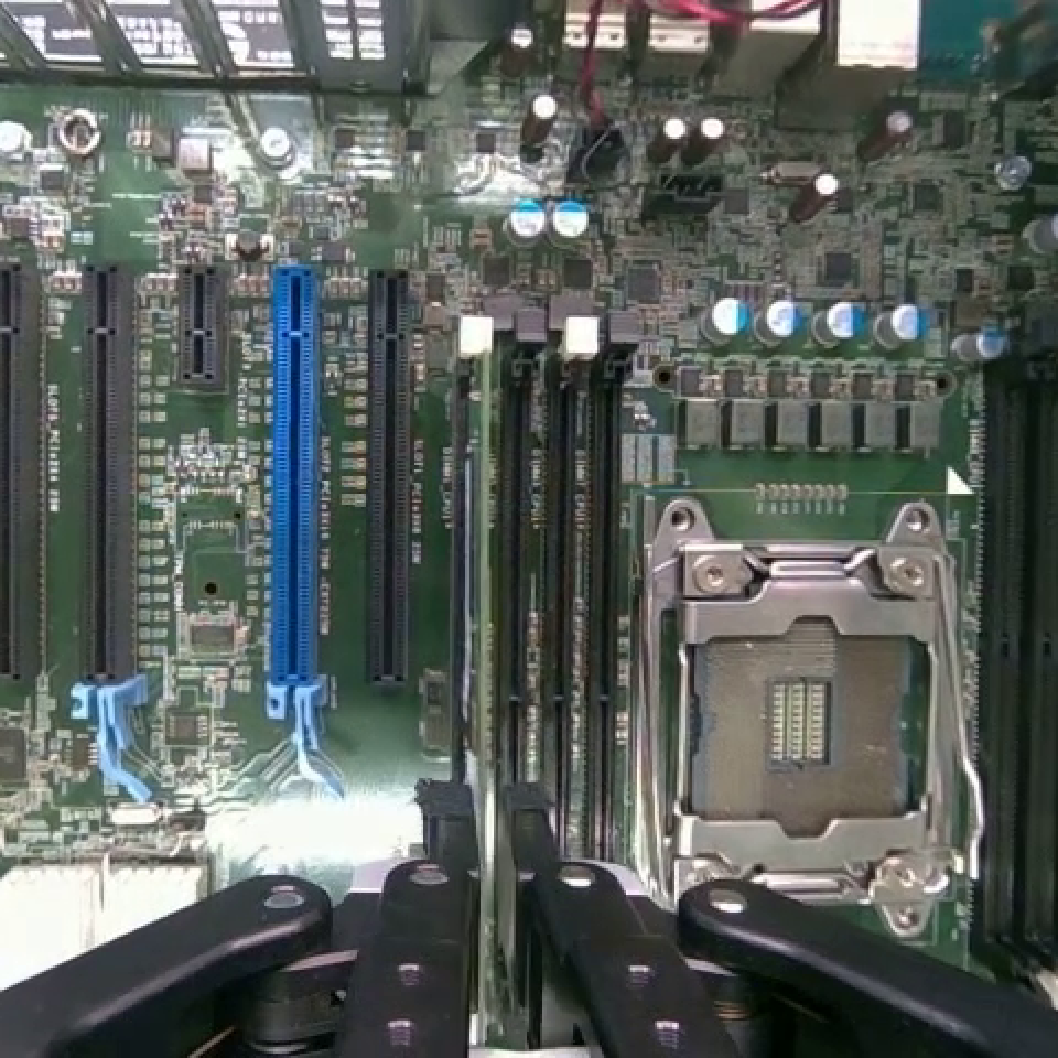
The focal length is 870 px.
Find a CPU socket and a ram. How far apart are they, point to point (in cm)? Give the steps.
CPU socket: at (803, 706), depth ≈ 19.9 cm
Ram: at (488, 552), depth ≈ 19.4 cm
Difference in the image plane ≈ 8.1 cm
Depth difference = 19.9 - 19.4 = 0.5 cm
Total distance = √(difference in the image plane² + depth difference²) = √(8.1² + 0.5²) = 8.1 cm
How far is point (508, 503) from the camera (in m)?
0.196
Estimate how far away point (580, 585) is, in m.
0.197
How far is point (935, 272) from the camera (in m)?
0.202
